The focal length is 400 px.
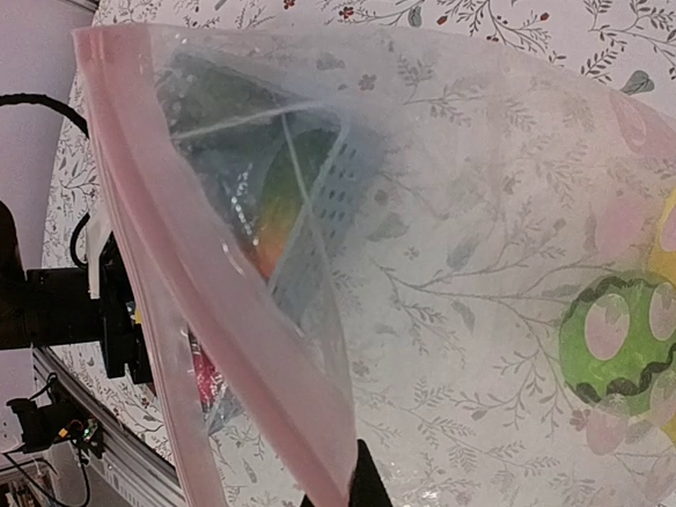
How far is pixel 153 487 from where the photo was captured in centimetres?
45.5

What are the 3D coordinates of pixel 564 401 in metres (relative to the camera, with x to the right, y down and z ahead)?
(0.162, 0.106, 0.238)

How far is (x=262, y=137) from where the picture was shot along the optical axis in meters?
0.314

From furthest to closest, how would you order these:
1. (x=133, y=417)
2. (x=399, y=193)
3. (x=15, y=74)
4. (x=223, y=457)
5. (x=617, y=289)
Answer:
1. (x=15, y=74)
2. (x=133, y=417)
3. (x=223, y=457)
4. (x=399, y=193)
5. (x=617, y=289)

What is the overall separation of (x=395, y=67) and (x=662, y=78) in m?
0.215

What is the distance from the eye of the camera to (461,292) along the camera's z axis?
27.6 cm

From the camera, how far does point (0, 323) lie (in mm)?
190

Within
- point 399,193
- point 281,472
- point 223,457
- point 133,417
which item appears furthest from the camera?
point 133,417

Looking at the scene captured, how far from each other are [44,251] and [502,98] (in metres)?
0.766

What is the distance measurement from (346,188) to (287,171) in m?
0.049

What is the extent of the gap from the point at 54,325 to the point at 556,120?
377mm

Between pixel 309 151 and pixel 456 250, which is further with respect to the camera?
pixel 309 151

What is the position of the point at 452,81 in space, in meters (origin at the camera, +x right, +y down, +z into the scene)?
(0.088, -0.132, 0.276)

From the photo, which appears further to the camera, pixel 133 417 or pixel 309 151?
pixel 133 417

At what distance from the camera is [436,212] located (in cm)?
28.4

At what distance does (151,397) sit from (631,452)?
51.3 cm

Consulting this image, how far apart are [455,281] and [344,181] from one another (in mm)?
118

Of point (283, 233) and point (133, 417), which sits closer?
point (283, 233)

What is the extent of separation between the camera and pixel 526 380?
0.827 feet

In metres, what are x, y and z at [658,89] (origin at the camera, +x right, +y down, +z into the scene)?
(0.232, -0.119, 0.203)

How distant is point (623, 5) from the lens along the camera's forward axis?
8.19 inches

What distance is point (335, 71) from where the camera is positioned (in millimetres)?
322

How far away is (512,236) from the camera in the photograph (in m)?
0.259
